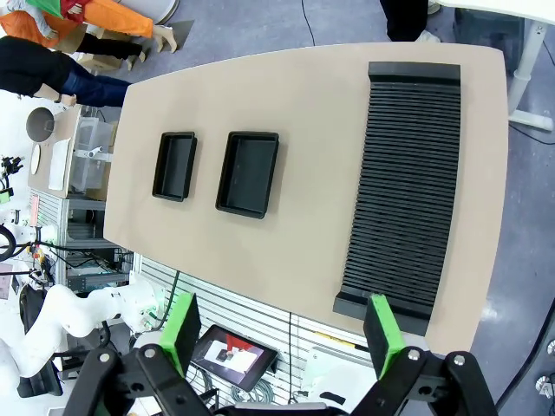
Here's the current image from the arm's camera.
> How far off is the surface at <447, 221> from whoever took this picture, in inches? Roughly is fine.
Approximately 19 in
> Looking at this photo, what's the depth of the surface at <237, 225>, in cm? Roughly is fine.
Approximately 73 cm
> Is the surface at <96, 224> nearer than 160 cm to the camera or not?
No
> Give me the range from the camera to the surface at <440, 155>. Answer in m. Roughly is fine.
Approximately 0.49 m
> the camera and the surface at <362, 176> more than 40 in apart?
No
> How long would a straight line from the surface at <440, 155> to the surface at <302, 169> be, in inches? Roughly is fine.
Approximately 11 in
